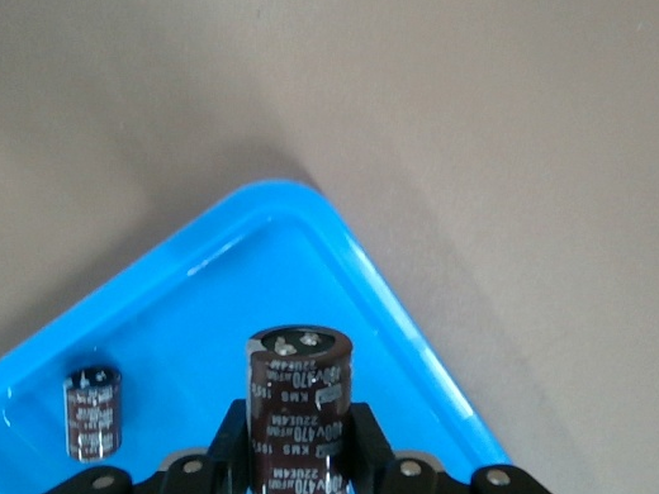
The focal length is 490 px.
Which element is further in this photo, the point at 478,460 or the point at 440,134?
the point at 478,460

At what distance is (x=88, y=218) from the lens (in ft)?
0.874

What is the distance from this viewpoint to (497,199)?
272 millimetres

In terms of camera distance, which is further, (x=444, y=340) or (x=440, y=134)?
(x=444, y=340)

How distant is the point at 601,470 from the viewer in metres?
0.325

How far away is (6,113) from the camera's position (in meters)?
0.251

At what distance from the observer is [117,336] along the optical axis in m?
0.282

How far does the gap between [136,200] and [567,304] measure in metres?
0.255

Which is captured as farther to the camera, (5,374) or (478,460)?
(478,460)

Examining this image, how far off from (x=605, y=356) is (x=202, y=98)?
0.925ft

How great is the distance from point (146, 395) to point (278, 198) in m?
0.153

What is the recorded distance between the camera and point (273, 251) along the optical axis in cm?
27.4

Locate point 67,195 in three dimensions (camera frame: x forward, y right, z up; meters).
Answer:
(0.263, -0.140, 0.027)

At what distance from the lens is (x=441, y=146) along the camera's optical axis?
26.4 cm

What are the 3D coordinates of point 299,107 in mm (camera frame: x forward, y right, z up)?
(256, -15, 72)

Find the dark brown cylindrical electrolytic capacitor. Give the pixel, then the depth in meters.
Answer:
(295, 438), 0.126 meters

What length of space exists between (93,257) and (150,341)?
5.7 cm

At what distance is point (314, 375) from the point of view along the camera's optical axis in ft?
0.407
